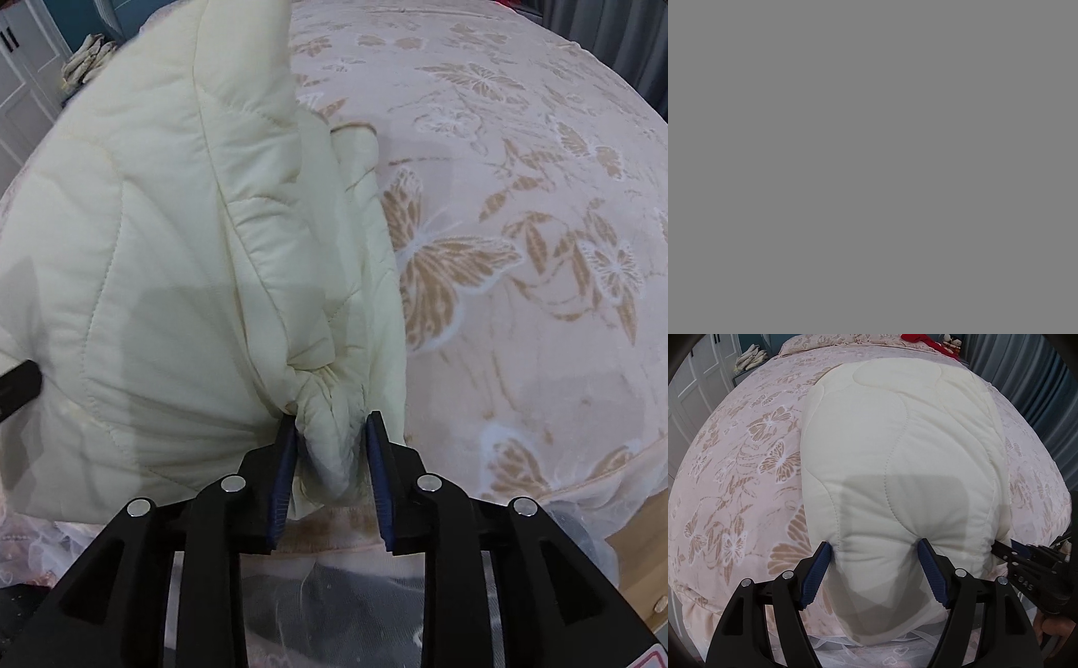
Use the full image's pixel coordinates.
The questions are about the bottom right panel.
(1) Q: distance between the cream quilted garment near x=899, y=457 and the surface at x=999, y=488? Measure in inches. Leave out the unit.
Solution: 4.3
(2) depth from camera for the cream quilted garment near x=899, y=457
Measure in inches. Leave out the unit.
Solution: 4.5
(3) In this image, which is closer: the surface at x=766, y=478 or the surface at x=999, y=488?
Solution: surface at x=999, y=488
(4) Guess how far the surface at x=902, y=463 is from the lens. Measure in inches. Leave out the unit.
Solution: 4.5
